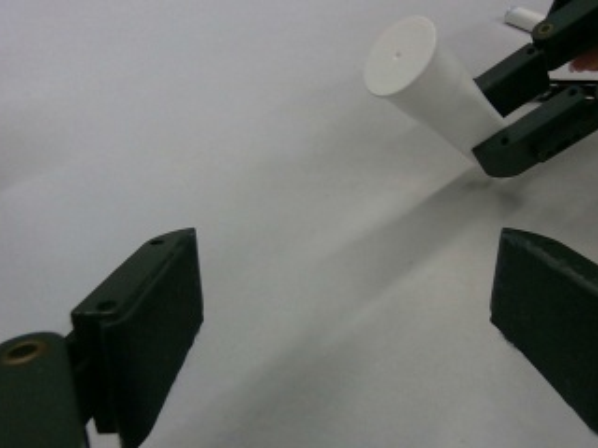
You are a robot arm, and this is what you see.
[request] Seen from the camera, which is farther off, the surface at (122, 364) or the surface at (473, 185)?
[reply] the surface at (473, 185)
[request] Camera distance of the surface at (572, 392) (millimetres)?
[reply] 72 millimeters
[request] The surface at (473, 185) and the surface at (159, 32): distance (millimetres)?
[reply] 231 millimeters
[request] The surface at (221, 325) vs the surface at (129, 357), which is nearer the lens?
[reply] the surface at (129, 357)
